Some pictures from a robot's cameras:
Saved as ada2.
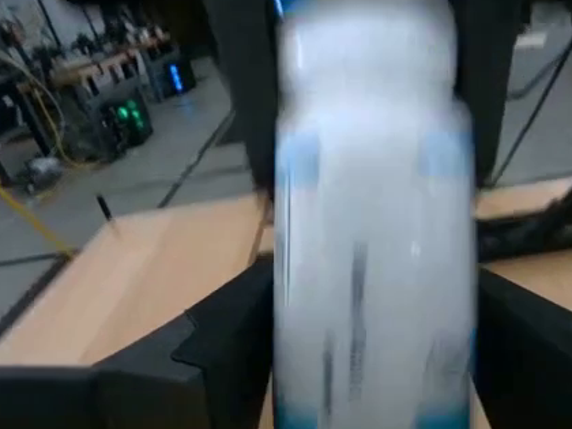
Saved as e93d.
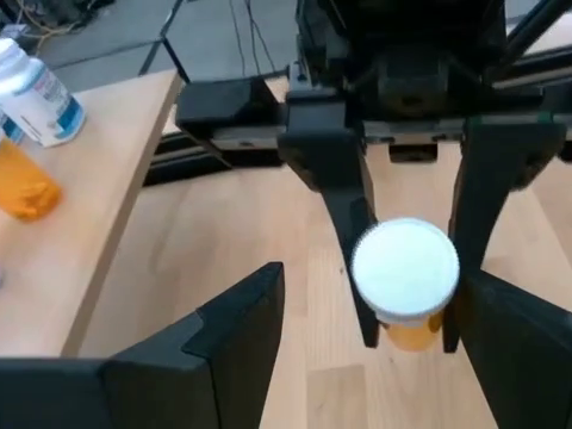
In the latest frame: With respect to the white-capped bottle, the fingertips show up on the right side of the frame.
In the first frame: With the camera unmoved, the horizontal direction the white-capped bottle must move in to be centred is left.
